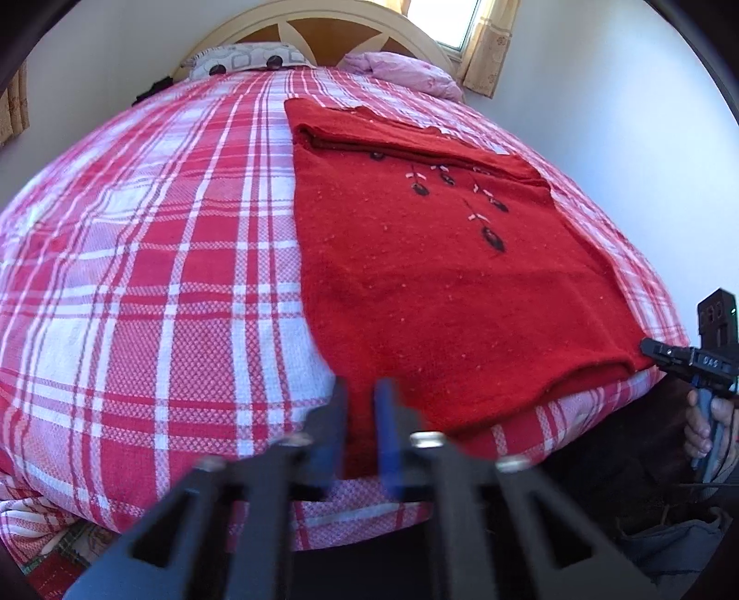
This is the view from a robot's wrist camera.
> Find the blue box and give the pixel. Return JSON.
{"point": null}
> If you stretched a string from the spot at pixel x=344, y=143 straight to the red sweater at x=415, y=258, how long would it be (centimeters)? A rough figure will do. Return JSON.
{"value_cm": 20}
> Could you tell me how far apart the spot at pixel x=354, y=535 and the spot at pixel x=260, y=316 really are (centimeters)? A rough figure will do. Return JSON.
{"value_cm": 12}
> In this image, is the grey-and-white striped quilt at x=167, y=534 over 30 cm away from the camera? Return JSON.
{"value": null}
> Is the plaid bed at x=160, y=276 or is the spot at pixel x=376, y=188 the farther one from the camera? Return JSON.
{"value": "spot at pixel x=376, y=188"}
